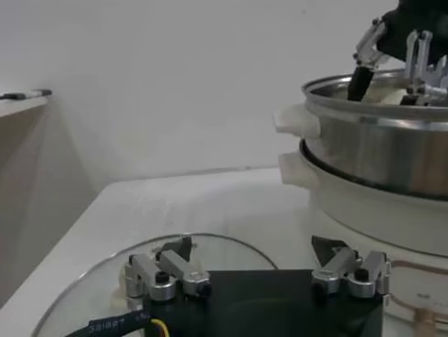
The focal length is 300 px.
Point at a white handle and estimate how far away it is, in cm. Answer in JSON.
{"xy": [295, 122], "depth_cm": 31.3}
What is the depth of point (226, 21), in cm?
59.5
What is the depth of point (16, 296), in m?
0.386
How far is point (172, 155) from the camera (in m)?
0.698
